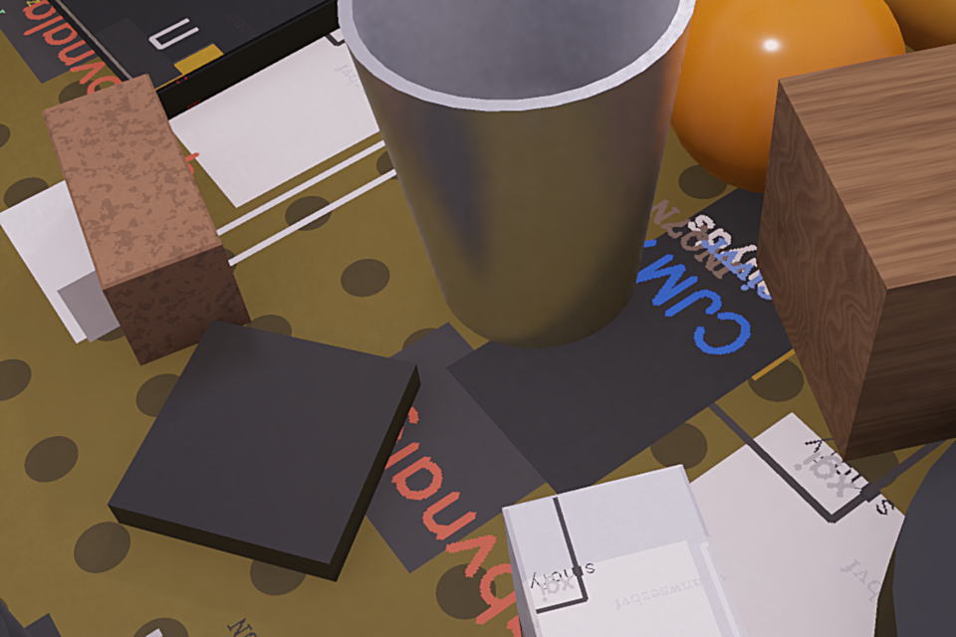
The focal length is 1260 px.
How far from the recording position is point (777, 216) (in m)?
0.30

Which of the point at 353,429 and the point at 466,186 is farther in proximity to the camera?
the point at 353,429

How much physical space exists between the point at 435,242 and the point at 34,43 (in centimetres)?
19.4

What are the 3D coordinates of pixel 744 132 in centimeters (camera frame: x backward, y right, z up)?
(-30.8, 6.5, 4.5)

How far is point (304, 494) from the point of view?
287mm

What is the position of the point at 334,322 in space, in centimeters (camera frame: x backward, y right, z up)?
(-32.9, -3.8, -0.1)

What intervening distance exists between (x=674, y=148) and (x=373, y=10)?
0.11 metres

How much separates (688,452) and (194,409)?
0.12 metres

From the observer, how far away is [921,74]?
0.906ft

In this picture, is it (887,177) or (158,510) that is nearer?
(887,177)

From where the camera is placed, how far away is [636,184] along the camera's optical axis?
0.908 ft

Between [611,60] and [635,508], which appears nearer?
[635,508]

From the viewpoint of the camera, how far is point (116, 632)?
27.9cm

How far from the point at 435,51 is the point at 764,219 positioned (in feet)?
0.30

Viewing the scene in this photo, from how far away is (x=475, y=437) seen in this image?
0.30m

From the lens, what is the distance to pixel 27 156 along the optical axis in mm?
379

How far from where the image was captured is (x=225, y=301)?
1.051 ft
